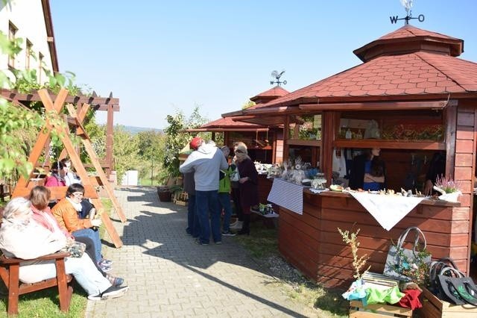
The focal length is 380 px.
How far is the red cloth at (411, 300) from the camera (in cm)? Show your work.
Edge pixels: (397, 303), (421, 303)
Real span ≈ 25.1 cm
Span in the image = 421 - 397 = 24 px
Depth = focal length × real span / span in the image = 380 × 25.1 / 24 = 397.4 cm
